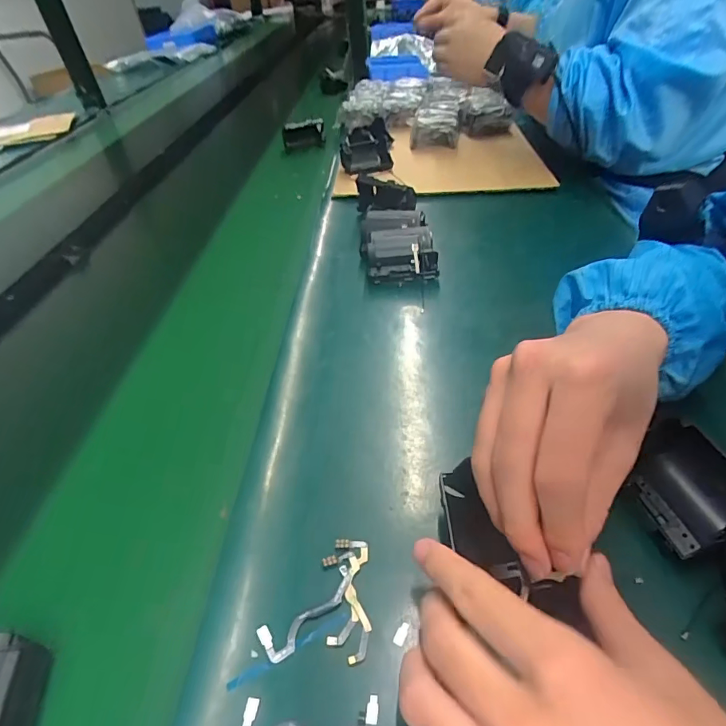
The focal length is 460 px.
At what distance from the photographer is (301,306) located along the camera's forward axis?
1.407 ft

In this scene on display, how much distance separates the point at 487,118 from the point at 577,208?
291mm

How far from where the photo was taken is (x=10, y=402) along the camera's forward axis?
0.493 metres

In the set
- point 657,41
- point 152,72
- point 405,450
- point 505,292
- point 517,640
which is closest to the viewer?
point 517,640

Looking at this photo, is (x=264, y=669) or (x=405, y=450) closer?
(x=264, y=669)

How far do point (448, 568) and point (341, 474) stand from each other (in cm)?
10.7

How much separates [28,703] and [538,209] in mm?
620

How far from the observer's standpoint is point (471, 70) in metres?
0.670

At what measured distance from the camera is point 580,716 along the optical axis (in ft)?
0.449

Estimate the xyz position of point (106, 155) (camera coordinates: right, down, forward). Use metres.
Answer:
(-0.639, -0.516, 1.162)

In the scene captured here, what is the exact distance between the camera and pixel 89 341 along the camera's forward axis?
60.6cm

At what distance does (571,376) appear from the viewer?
7.29 inches

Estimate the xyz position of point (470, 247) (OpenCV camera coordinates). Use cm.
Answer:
(11.9, -12.8, 50.7)

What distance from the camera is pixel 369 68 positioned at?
0.956 meters

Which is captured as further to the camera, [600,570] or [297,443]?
[297,443]

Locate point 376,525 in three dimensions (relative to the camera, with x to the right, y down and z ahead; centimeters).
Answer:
(0.8, 9.4, 26.5)

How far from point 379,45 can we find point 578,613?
126.3cm

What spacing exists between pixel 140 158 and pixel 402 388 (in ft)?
4.100

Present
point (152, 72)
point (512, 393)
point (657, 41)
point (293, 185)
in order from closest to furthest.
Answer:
point (512, 393) < point (657, 41) < point (293, 185) < point (152, 72)

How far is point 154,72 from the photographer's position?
1.597 metres

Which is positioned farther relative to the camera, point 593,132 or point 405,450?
point 593,132

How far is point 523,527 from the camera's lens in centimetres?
19.5

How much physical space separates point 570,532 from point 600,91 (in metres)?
0.525
